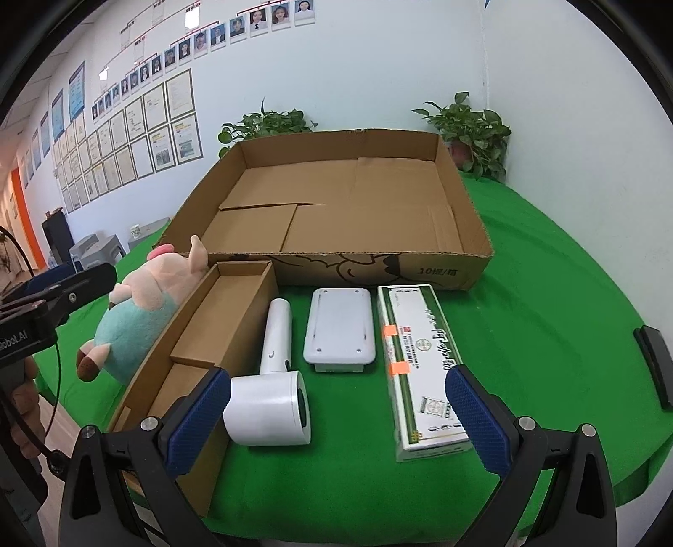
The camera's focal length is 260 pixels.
point <329, 433> vs point <259, 85> closest: point <329, 433>
point <426, 117> distance to camera: 105 centimeters
nearer the camera, point <514, 178> or point <460, 381>: point <460, 381>
point <364, 422> or point <176, 107> farther away: point <176, 107>
